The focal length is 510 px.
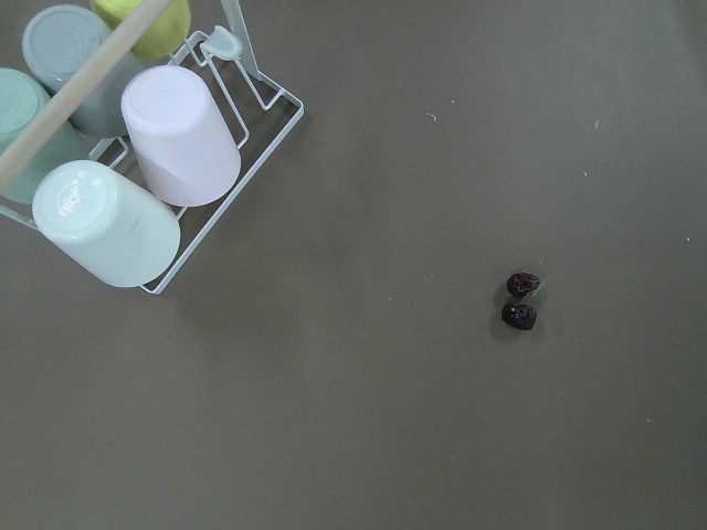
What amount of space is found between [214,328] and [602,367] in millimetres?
357

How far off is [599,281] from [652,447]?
0.515 feet

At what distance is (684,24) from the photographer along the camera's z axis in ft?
1.762

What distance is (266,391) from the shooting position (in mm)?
459

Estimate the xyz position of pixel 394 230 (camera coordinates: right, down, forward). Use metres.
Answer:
(0.039, -0.036, 0.488)

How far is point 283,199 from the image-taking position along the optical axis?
1.604 feet

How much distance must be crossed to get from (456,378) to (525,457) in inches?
3.60

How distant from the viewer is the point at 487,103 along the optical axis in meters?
0.513

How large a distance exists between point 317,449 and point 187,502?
11.9cm

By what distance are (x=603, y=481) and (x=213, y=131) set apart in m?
0.440

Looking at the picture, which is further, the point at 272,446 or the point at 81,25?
the point at 272,446

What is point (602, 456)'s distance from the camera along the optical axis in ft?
1.510

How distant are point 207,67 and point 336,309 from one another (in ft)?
0.891

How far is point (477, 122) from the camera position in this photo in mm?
510

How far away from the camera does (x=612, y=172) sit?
0.506 m

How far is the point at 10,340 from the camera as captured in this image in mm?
457

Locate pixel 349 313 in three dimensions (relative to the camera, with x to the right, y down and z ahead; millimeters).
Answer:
(-4, 42, 473)

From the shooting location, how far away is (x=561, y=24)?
1.742 ft

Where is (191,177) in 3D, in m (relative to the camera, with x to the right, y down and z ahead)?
(-0.116, -0.065, 0.367)

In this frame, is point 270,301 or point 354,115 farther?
point 354,115

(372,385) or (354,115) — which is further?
(354,115)
